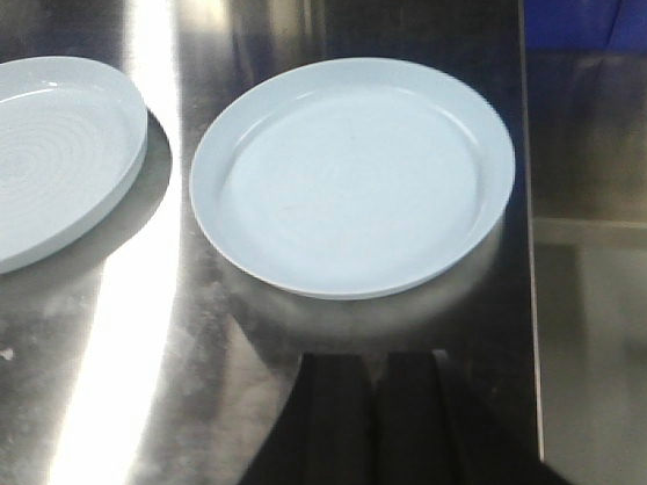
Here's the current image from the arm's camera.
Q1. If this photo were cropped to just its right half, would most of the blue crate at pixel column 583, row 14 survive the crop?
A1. yes

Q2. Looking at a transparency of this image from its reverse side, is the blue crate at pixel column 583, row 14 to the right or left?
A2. left

